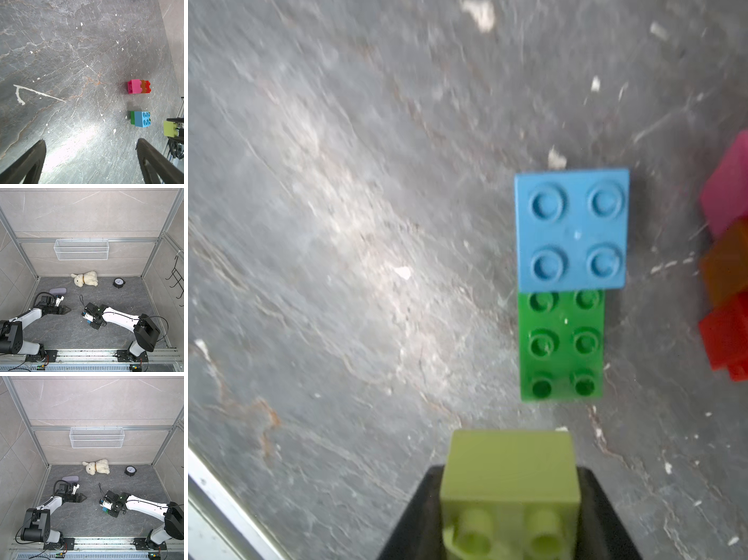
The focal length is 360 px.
Which of the yellow-green brick at <510, 466> and the spot at pixel <652, 175> is at the front, depth-wise?
The yellow-green brick at <510, 466> sits closer.
distance the yellow-green brick at <510, 466> and the green bar at <562, 347>
Estimated: 2.1 inches.
From where this photo was taken, how far away is the spot at pixel <265, 153>?
5.6 inches or so.
Checking: how far is the green bar at <562, 347> from my camera right now?
It's about 5.0 inches away.
What's the camera's distance to the spot at pixel <450, 153>?
Close to 5.3 inches.
